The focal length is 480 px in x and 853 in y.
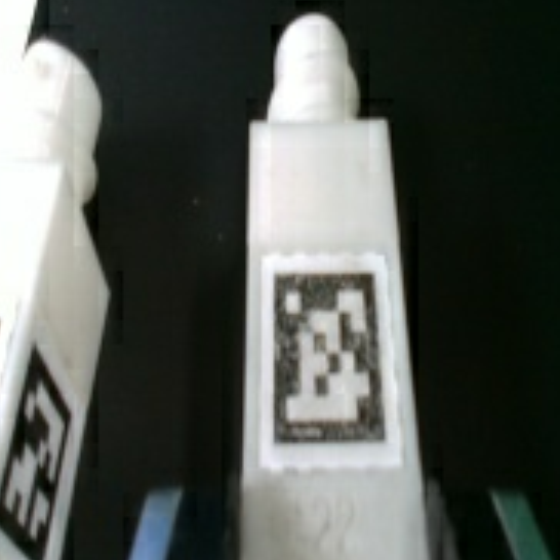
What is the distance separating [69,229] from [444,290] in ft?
0.300

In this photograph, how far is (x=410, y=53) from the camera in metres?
0.155

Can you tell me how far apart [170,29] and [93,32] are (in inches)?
0.97

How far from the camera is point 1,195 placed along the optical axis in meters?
0.103

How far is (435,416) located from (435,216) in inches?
1.36

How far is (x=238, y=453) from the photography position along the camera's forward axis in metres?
0.115

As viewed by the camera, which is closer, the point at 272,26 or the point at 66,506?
the point at 66,506

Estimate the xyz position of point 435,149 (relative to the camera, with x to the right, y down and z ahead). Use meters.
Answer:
(0.046, -0.022, 0.142)

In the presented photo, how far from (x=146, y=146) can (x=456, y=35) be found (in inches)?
3.97

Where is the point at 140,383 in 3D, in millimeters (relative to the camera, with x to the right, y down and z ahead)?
(-34, 14, 121)

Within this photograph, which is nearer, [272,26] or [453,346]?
[453,346]

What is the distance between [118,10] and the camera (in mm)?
163

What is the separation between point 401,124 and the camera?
145mm

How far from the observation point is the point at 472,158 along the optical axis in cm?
14.1

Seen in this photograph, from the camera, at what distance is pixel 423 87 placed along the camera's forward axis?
15.0cm

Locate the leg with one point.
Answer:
(330, 266)

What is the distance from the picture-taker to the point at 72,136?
121mm

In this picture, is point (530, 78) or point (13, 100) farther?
point (530, 78)
